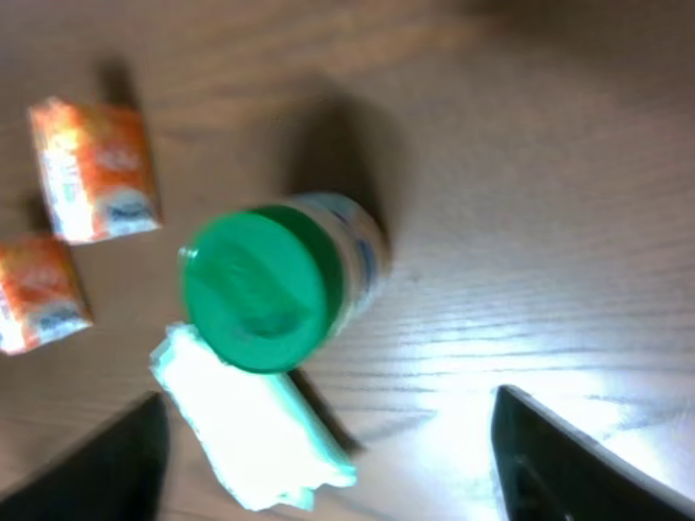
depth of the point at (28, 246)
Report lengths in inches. 12.2 inches, roughly.
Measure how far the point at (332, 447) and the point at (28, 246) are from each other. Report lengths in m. Somewhere around 0.245 metres.
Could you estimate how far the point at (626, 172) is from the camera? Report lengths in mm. The point at (626, 172) sits about 201 millimetres away.
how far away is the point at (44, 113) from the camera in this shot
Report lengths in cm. Depth: 24.7 centimetres.
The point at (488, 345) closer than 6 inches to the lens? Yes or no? no
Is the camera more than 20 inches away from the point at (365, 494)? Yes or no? no
